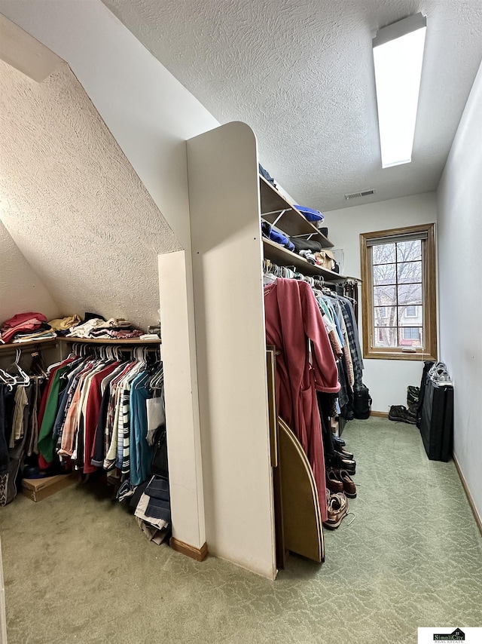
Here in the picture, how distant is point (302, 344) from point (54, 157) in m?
1.51

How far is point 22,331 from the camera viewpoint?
2318mm

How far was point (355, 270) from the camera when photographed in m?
3.65

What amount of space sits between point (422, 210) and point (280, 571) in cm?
364

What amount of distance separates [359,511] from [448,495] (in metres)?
0.69

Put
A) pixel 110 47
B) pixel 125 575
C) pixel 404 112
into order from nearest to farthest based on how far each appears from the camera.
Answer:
pixel 110 47, pixel 125 575, pixel 404 112

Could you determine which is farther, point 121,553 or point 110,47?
point 121,553

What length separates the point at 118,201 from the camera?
1413 mm

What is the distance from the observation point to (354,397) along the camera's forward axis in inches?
135

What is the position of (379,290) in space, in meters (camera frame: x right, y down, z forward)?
(1.75, -0.39, 3.64)

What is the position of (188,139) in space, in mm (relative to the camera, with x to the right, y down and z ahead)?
(-276, -960, 1525)

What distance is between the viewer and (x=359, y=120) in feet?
6.23

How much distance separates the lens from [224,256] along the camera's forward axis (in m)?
1.44

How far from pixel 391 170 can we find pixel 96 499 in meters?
3.69

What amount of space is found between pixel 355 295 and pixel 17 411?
11.7 feet

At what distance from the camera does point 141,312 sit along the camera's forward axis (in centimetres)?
218

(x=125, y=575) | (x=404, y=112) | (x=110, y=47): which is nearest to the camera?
(x=110, y=47)

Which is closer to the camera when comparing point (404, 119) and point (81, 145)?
point (81, 145)

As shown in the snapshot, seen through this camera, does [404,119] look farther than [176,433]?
Yes

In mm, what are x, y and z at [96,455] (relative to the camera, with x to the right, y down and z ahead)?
(-959, 884, 1912)

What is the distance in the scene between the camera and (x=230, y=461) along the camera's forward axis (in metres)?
1.50

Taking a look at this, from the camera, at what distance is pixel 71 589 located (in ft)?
4.68

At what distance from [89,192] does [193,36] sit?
0.85 m
